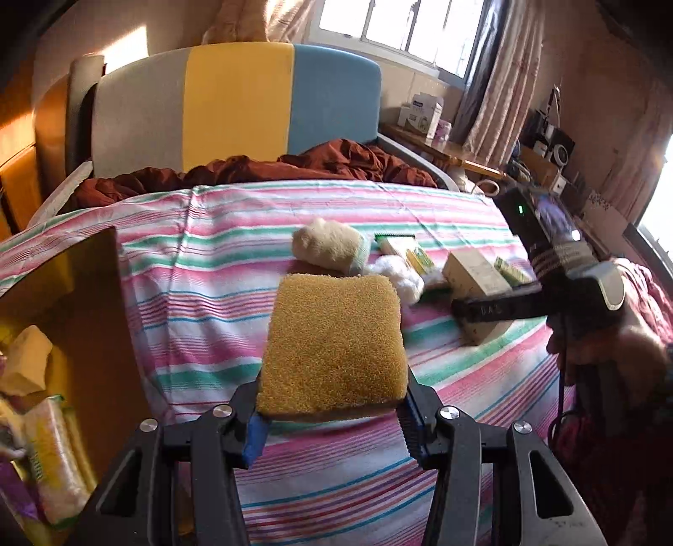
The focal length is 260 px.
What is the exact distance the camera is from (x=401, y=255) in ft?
0.978

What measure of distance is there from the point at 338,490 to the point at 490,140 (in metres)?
1.876

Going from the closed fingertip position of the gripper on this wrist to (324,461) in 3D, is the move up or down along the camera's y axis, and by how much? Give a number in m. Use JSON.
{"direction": "down", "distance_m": 0.075}

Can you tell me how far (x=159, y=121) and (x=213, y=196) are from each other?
625 mm

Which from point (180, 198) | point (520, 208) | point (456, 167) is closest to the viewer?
point (520, 208)

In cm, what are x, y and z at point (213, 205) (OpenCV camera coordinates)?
(-17.7, -12.9, 33.1)

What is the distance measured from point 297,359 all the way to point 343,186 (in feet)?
1.352

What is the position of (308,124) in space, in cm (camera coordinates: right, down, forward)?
(-9.7, -61.4, 78.7)

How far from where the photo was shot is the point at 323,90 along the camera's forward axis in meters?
0.726

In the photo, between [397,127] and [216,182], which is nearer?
[216,182]

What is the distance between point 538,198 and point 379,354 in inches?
7.27

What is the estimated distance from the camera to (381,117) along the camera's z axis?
3.767 ft

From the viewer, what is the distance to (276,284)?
0.245 meters

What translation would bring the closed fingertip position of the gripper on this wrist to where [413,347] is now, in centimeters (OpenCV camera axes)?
(7.2, 1.4, 9.5)

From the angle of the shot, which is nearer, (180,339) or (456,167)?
(180,339)

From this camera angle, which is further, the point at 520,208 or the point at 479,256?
the point at 479,256

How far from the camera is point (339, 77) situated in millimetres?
713

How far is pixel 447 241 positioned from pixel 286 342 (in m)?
0.367

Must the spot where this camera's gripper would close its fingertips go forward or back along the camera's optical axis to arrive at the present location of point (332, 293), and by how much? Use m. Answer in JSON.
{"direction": "back", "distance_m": 0.021}

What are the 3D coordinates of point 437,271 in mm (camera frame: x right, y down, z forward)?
(120, -26, 285)

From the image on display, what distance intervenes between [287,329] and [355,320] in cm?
2.7

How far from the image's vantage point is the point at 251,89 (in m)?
0.630

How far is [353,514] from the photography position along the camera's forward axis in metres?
0.119

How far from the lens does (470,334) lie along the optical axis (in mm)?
245

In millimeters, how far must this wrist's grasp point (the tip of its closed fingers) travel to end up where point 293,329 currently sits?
41

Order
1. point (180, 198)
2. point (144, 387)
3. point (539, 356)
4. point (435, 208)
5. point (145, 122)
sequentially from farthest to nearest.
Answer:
point (145, 122) → point (435, 208) → point (180, 198) → point (539, 356) → point (144, 387)

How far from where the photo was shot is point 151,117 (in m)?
0.540
